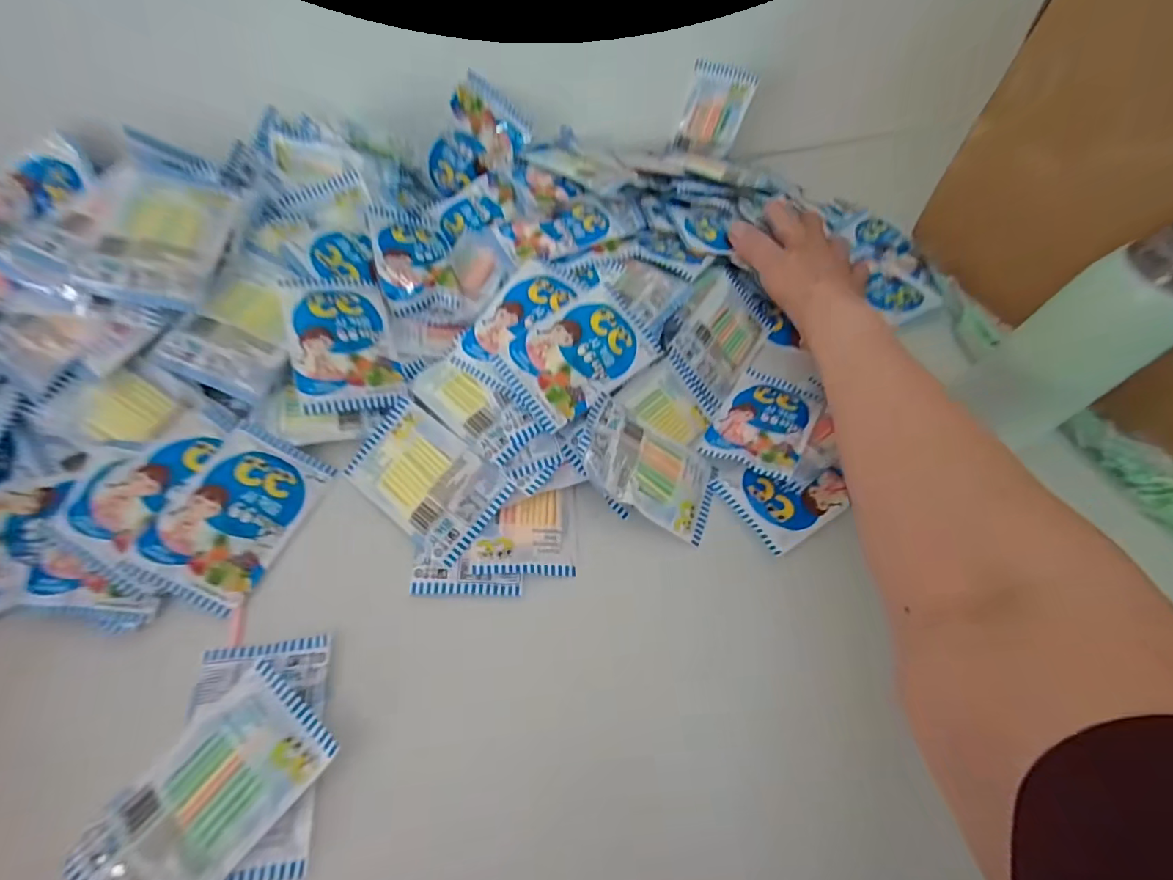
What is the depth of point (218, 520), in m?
0.304
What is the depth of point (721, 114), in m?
0.509
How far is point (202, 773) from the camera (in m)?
0.233
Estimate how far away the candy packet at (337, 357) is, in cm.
35.1
